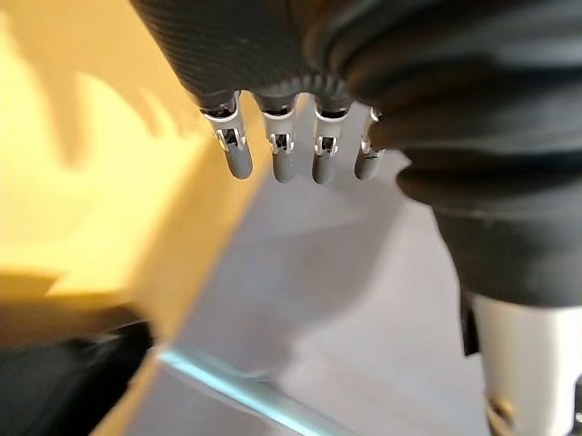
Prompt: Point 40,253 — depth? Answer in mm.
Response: 150

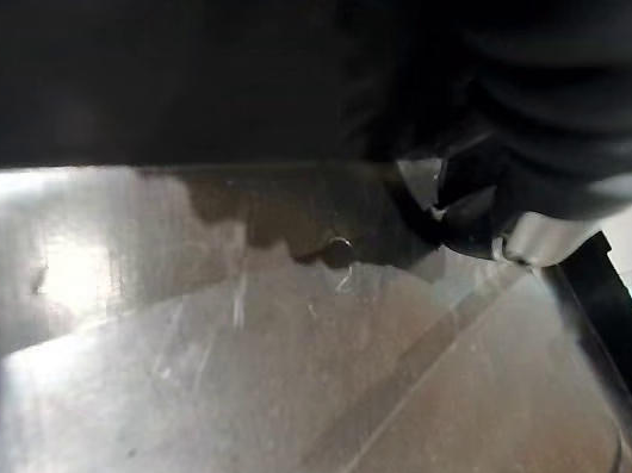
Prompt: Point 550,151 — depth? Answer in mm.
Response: 66

